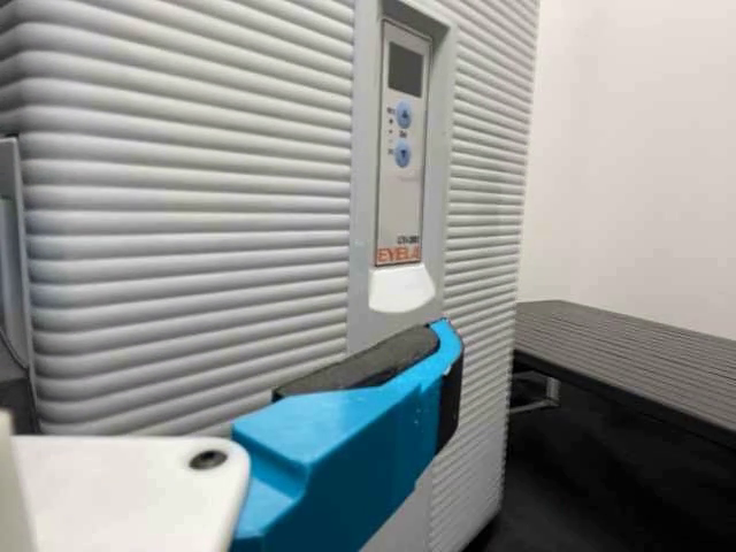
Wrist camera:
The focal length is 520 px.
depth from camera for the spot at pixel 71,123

That's 15.0 centimeters.

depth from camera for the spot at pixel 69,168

That's 15.2 centimeters.

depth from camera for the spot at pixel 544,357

That's 44.6 centimeters.

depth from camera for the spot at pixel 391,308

That's 26.4 centimeters.

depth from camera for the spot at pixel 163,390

That's 17.9 centimeters.

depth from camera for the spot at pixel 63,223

That's 15.3 centimeters.

